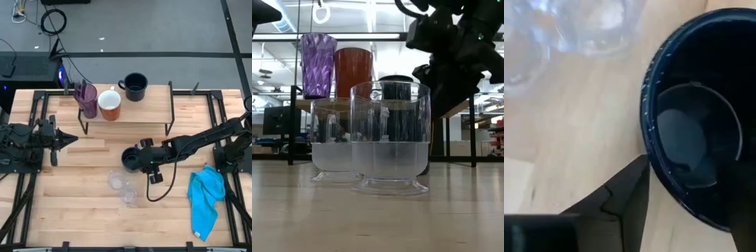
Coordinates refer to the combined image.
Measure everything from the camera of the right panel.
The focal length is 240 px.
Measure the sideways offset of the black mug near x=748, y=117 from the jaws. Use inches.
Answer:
About 1.8 in right.
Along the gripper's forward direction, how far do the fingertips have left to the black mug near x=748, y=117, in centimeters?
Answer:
5.9 cm or so.
